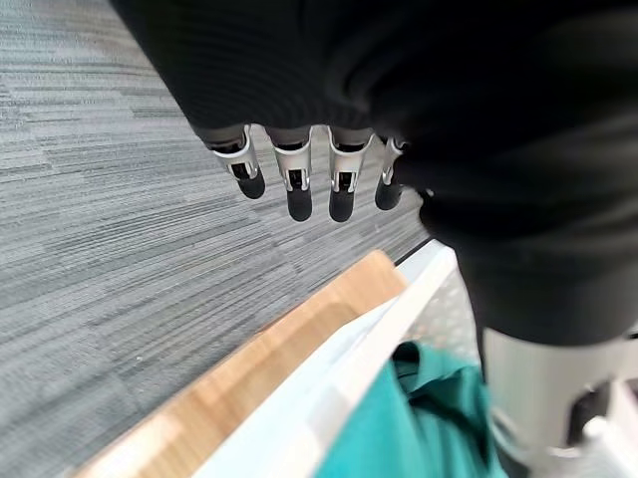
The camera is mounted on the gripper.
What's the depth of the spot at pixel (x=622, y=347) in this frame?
6.3 cm.
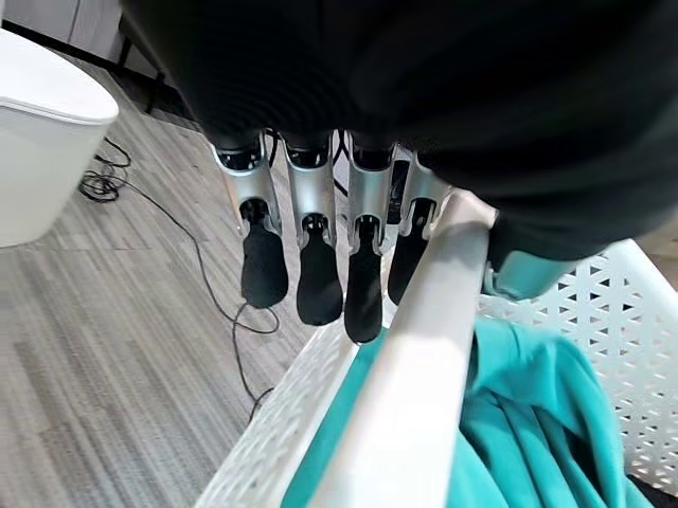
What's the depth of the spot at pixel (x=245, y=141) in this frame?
9.3 cm.
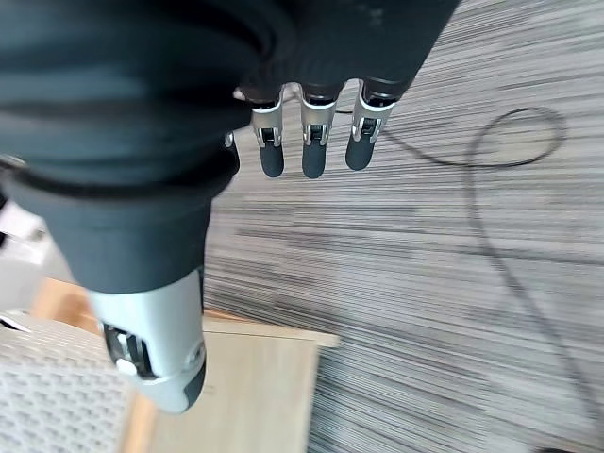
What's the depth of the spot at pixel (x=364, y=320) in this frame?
56.1 cm.
